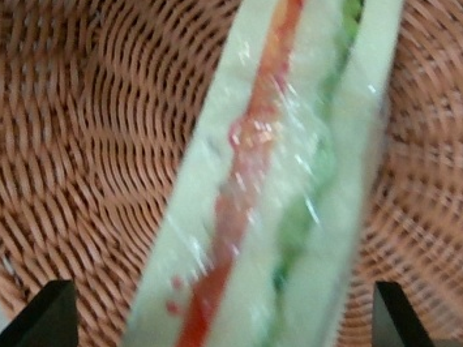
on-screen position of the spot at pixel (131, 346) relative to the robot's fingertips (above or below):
Below
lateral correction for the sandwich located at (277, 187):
0.015 m right
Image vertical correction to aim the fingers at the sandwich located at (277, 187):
Up
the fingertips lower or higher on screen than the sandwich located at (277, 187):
Lower
